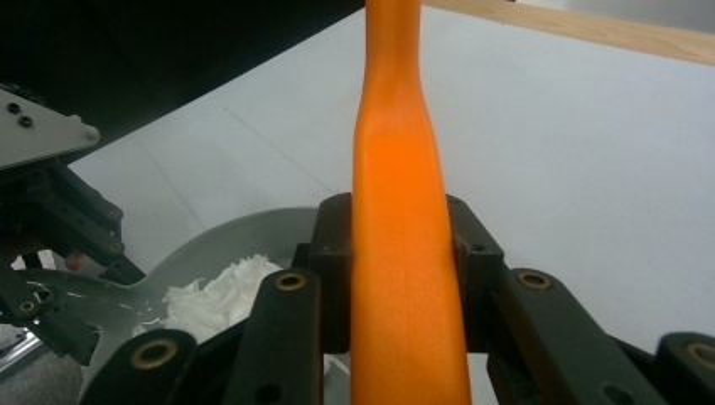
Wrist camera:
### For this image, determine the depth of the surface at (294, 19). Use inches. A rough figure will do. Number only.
21

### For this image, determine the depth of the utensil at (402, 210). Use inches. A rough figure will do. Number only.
3

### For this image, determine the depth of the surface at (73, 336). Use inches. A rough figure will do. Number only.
7

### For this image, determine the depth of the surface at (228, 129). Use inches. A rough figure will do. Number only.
15

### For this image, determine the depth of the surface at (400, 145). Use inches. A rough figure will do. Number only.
4

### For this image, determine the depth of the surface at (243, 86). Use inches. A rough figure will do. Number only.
17

